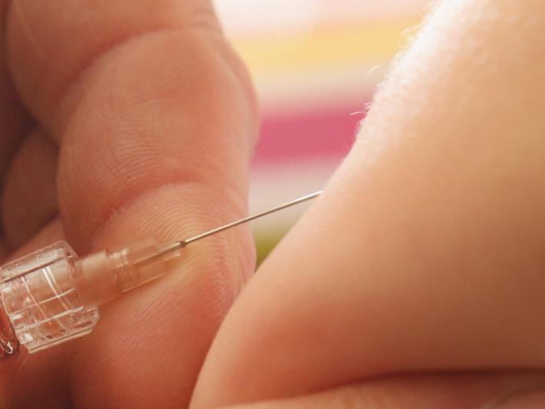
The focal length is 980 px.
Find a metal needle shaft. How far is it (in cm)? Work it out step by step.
Pixel: (247, 218)
Edge pixels: (178, 245), (322, 191)
Size in the image = √((322 - 178)² + (245 - 191)²) = 154 px
True size ≈ 1.6 cm
Depth = focal length × true size / size in the image = 980 × 1.6 / 154 = 10.2 cm
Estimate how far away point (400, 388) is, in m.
0.082
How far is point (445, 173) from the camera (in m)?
0.078
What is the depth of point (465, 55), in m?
0.079
